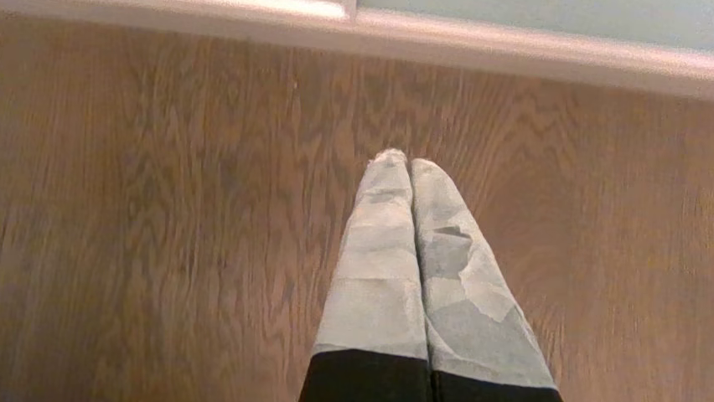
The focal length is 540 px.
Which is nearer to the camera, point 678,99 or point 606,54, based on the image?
point 606,54

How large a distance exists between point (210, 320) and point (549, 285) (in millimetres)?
395

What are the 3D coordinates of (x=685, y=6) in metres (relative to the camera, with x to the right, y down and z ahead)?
(0.300, -0.178, 0.490)

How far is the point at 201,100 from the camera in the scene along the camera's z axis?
0.64 metres

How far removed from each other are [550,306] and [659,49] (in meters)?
0.31

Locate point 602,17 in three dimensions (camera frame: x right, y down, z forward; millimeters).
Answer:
(239, -179, 523)

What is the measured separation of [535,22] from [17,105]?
1.947 ft

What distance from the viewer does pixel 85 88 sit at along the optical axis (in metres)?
0.64

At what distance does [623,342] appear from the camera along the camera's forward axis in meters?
0.64

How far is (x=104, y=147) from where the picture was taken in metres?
0.63

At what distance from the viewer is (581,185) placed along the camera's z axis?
64.8 centimetres

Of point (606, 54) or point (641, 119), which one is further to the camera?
point (641, 119)

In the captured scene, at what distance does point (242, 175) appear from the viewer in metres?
0.63

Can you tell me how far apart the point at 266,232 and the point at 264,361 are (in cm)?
14.6

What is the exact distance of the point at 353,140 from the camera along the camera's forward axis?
642 mm

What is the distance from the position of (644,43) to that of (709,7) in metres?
0.08

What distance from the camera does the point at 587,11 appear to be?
0.52 m

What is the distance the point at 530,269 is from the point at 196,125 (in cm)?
43.0

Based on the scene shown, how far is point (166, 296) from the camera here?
61.5 cm

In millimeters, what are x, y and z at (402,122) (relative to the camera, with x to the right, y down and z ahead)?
(55, -93, 646)
